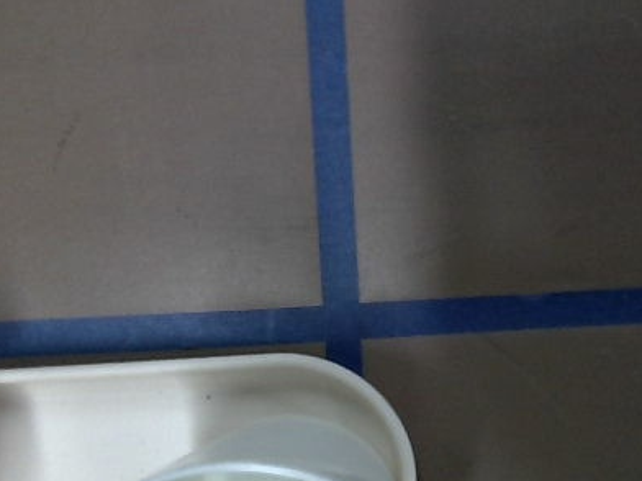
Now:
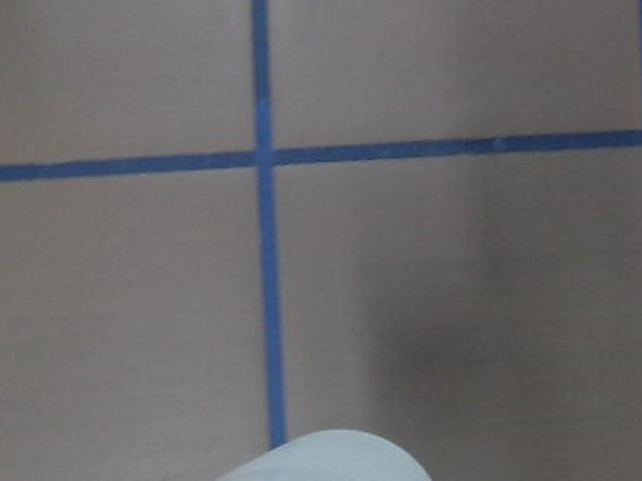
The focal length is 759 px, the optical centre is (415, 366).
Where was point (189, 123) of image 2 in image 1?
out of view
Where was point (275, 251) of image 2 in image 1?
out of view
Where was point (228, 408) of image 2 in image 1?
out of view
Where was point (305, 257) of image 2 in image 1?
out of view
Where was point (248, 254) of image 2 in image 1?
out of view
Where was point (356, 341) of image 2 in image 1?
out of view
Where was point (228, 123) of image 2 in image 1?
out of view
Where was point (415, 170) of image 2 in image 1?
out of view
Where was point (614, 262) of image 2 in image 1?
out of view
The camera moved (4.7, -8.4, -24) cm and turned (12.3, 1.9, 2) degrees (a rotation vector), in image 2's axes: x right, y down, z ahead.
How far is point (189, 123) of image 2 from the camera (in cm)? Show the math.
In image 1: out of view, so can't triangulate
Depth by eye ≈ 45.0 cm
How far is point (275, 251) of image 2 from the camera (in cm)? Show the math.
In image 1: out of view, so can't triangulate
Depth by eye ≈ 45.0 cm
